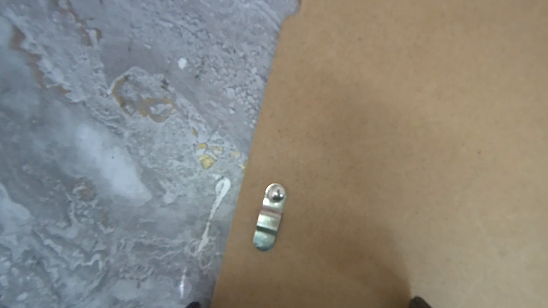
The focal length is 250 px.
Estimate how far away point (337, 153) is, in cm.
9.2
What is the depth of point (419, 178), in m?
0.09
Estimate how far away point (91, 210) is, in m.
0.09
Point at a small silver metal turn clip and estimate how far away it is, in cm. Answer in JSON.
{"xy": [270, 216], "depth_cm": 9.3}
